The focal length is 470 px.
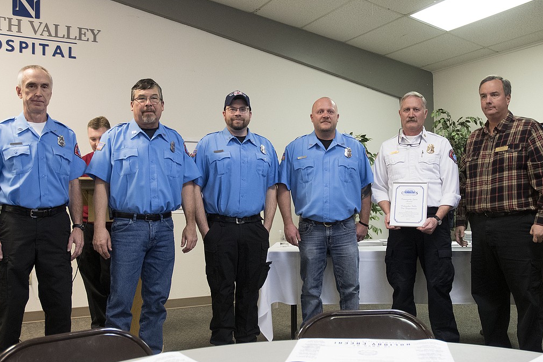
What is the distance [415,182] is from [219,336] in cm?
153

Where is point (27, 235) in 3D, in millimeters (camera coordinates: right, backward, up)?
(-1177, -2251, -265)

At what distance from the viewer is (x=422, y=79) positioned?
678 cm

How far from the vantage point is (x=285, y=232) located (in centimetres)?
303

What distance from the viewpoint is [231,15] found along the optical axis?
5130 mm

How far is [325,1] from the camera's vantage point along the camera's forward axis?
482 centimetres

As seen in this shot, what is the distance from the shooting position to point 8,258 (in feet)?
7.30

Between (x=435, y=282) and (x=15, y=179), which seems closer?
(x=15, y=179)

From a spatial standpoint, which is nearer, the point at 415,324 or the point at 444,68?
the point at 415,324

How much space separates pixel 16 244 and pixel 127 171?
2.10 ft

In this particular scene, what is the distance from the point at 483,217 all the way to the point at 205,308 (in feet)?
9.70

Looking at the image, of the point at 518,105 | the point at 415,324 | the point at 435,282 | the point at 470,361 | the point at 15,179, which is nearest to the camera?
the point at 470,361

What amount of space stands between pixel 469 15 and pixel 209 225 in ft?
12.7

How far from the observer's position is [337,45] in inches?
236

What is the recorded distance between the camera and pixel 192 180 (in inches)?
110

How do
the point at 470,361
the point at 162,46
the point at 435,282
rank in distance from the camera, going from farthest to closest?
the point at 162,46 > the point at 435,282 > the point at 470,361

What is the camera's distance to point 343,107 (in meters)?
6.06

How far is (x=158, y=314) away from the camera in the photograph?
256cm

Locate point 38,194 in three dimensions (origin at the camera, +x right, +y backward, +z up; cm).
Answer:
(-115, -230, -7)

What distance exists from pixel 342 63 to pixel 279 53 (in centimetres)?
99

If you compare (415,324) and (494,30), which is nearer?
(415,324)

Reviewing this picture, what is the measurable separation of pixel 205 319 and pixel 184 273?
0.66m

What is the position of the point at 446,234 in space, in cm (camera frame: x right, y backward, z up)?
(112, -298, -34)
